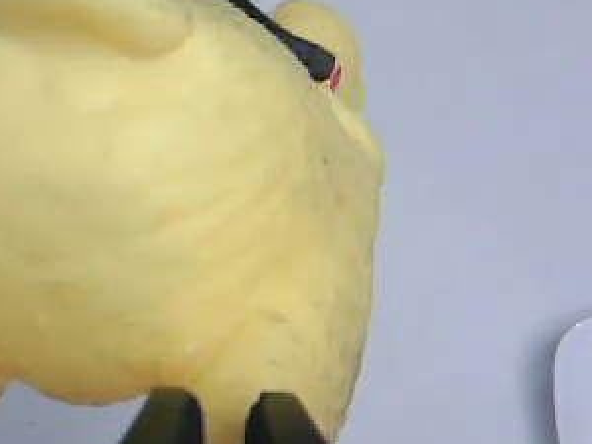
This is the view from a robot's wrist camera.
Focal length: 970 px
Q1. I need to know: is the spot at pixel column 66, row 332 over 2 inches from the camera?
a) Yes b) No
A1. a

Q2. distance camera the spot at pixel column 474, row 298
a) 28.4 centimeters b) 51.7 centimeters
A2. b

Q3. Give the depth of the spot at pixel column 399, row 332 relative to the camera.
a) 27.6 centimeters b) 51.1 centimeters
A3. b

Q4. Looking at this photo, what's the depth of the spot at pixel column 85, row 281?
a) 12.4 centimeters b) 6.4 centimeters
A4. a

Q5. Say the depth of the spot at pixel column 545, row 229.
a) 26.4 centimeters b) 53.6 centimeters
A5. b

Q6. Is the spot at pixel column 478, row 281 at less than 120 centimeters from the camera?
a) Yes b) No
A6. a

